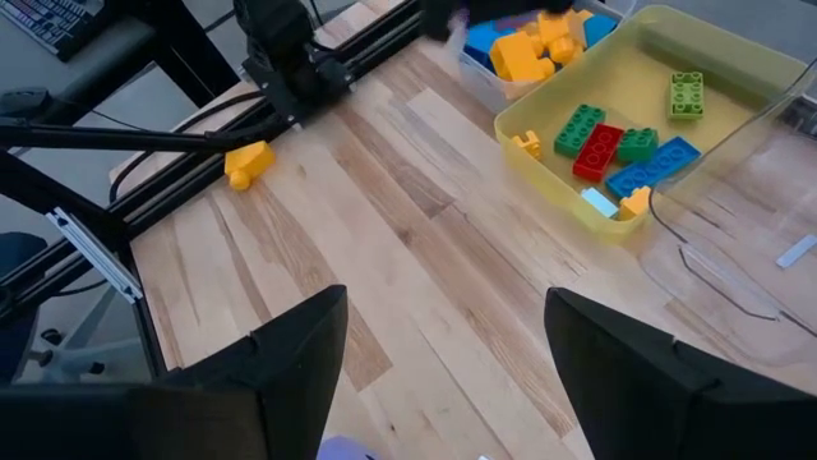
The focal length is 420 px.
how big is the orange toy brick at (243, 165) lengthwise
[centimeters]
7.2 centimeters
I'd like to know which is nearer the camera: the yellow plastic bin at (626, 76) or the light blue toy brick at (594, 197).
the light blue toy brick
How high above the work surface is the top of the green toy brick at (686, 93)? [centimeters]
2.7 centimeters
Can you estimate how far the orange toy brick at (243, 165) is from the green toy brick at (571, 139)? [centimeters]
44.2 centimeters
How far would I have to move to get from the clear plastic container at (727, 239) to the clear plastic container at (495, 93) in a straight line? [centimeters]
29.1 centimeters
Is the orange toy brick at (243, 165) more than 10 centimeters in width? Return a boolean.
false
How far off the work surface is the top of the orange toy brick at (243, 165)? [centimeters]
2.9 centimeters
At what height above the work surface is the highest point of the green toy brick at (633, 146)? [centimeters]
3.4 centimeters
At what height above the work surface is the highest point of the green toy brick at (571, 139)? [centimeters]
2.7 centimeters
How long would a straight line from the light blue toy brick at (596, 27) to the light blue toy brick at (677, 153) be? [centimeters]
18.5 centimeters
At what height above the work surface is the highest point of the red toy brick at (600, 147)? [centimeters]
2.9 centimeters
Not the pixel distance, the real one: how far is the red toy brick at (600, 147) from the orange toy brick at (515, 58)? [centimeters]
14.1 centimeters
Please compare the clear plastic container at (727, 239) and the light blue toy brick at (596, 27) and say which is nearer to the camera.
the clear plastic container
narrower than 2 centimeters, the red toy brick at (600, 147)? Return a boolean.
false
